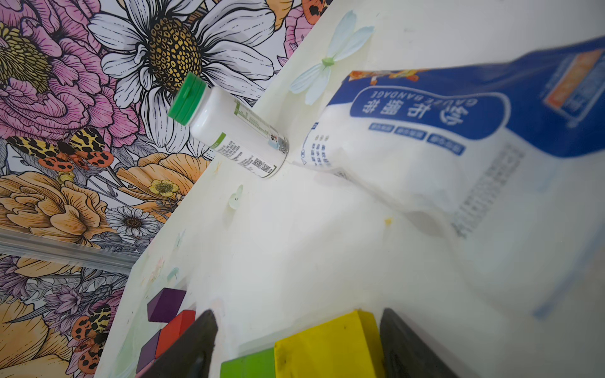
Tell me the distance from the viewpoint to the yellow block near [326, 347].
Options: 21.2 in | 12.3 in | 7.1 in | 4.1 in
4.1 in
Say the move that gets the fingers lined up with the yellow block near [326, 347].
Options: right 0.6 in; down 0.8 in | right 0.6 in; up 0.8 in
right 0.6 in; down 0.8 in
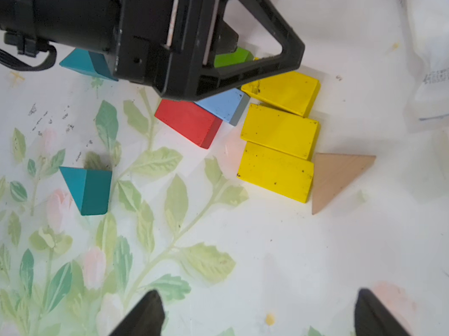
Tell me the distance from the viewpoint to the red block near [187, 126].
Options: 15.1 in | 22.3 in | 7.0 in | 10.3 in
10.3 in
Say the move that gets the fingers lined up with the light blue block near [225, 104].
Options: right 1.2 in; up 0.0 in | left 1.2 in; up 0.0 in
left 1.2 in; up 0.0 in
